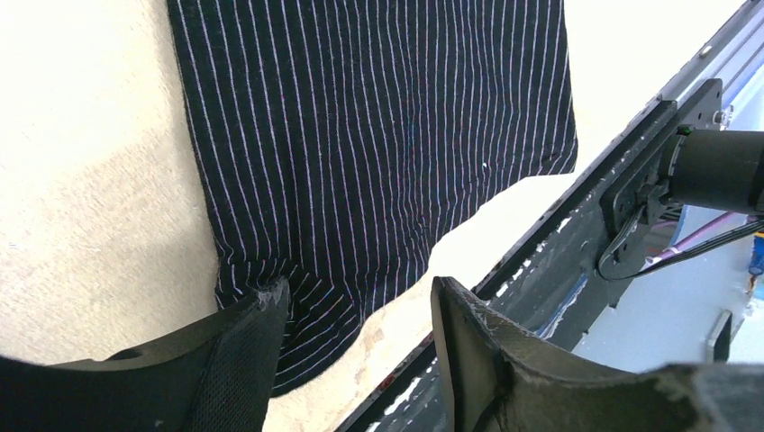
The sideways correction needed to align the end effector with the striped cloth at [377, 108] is 4mm right.
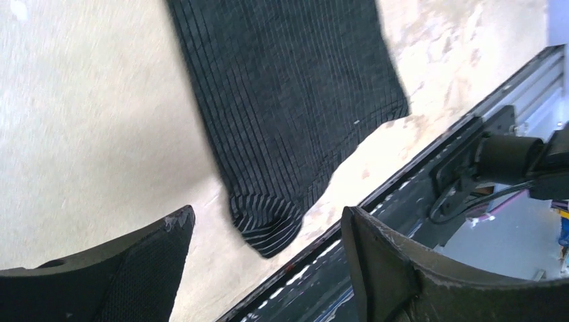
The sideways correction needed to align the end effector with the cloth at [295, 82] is 13mm right.
